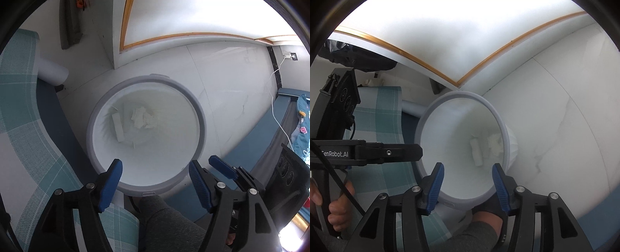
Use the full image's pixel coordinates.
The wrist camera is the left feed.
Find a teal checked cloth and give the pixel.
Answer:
(29,126)

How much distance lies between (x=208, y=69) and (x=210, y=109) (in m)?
0.185

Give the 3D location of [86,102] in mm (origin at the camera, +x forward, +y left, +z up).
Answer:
(338, 223, 96)

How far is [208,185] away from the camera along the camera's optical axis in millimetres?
70

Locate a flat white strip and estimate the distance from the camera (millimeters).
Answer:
(118, 127), 339 millimeters

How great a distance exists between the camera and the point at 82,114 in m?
0.341

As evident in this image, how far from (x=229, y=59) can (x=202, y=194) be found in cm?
69.1

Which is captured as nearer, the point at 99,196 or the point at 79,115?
the point at 99,196

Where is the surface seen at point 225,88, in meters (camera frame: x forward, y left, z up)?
(0.490, -0.354, 0.220)

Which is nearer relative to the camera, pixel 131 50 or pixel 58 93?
pixel 131 50

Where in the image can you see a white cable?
(277, 120)

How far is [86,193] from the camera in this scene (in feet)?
0.201

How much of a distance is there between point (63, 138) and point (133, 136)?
0.213 meters

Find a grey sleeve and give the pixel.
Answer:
[164,223]

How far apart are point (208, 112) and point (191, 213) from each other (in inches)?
17.72

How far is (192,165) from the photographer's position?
0.097 metres

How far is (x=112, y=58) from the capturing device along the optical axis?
260 mm

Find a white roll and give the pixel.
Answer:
(52, 73)

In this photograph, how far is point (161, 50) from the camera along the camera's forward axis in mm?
346

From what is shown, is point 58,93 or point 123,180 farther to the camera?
point 58,93

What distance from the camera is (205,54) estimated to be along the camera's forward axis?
41.4cm

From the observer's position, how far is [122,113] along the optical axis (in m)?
0.328
